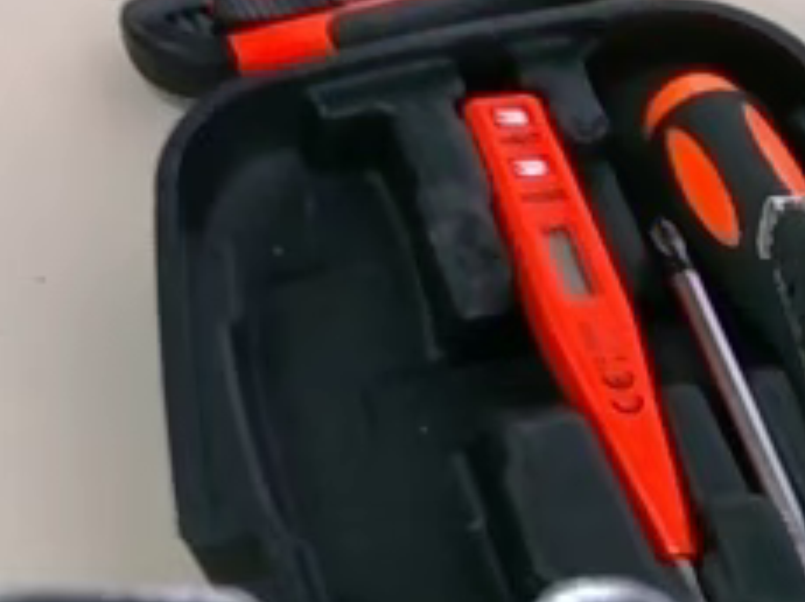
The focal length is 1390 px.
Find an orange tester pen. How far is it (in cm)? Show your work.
Position in the image: (572, 288)
Edges: (564, 393), (645, 359)
Span in pixels = √((645 - 564)² + (393 - 359)²) = 88 px
Real span ≈ 1.6 cm
Depth = focal length · real span / span in pixels = 1390 · 1.6 / 88 = 25.3 cm
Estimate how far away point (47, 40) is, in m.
0.344
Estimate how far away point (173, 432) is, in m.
0.236
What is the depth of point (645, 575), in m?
0.218
